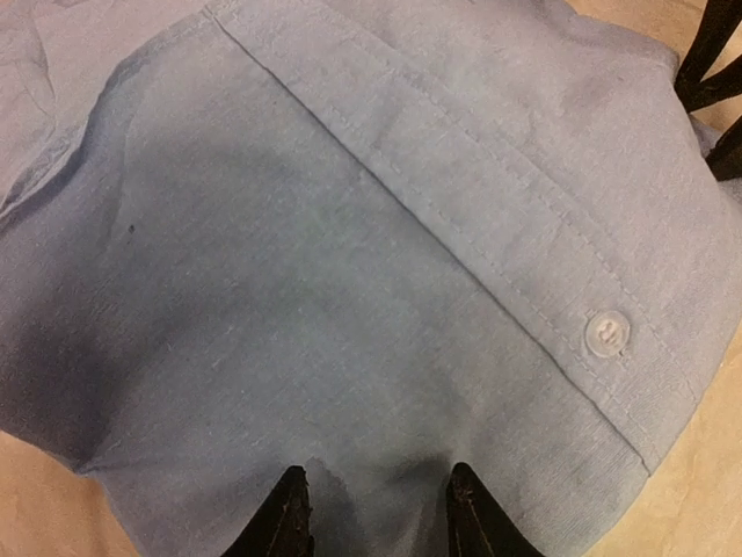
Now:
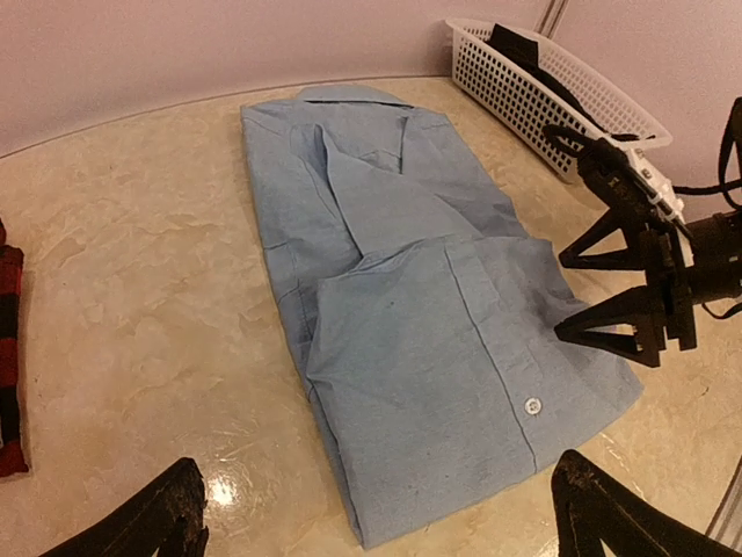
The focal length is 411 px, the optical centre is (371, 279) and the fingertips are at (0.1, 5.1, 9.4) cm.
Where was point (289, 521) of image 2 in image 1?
out of view
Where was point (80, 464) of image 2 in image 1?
out of view
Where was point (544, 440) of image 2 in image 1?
[653, 409]
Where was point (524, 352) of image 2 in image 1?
[536, 187]
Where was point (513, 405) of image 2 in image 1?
[552, 353]
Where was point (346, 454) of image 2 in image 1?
out of view
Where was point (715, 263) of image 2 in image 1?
out of view
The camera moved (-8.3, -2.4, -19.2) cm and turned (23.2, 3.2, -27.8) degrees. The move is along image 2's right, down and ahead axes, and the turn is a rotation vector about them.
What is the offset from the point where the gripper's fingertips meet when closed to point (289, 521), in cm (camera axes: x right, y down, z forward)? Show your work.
In image 1: out of view, so can't triangulate
Estimated depth ≈ 21.5 cm
Right of the camera ≈ -5.0 cm
Down from the camera ≈ 14.6 cm
Offset = (right, down, depth) − fingertips = (-5.0, 14.6, 21.5) − (0.1, 5.1, 9.4) = (-5.1, 9.5, 12.1) cm
Would closing now pinch that exact spot? no
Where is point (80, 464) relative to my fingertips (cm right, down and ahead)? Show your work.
In image 1: out of view, so can't triangulate
Estimated depth ≈ 19.7 cm
Right of the camera ≈ -18.7 cm
Down from the camera ≈ 11.9 cm
Offset = (right, down, depth) − fingertips = (-18.7, 11.9, 19.7) − (0.1, 5.1, 9.4) = (-18.8, 6.8, 10.3) cm
Would closing now pinch that exact spot? no
